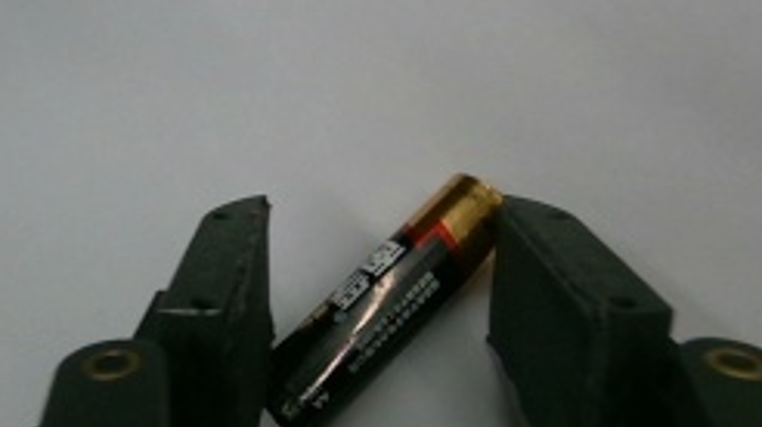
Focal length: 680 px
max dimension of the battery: 46 millimetres.
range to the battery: 99 millimetres.
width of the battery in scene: 13 millimetres.
